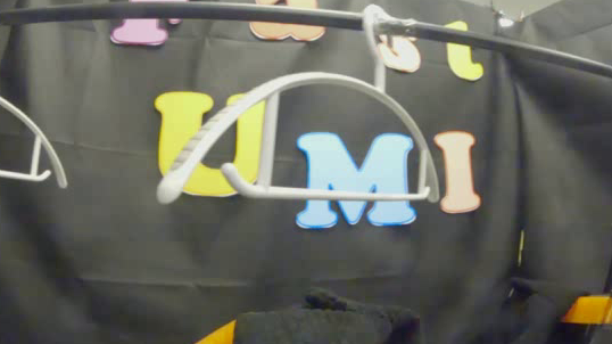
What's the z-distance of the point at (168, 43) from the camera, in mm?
948
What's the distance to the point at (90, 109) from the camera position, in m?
0.83
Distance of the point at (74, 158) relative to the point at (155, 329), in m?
0.53
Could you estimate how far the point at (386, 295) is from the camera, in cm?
94
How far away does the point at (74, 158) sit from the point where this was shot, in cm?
80
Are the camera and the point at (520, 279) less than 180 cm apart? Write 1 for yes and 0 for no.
1
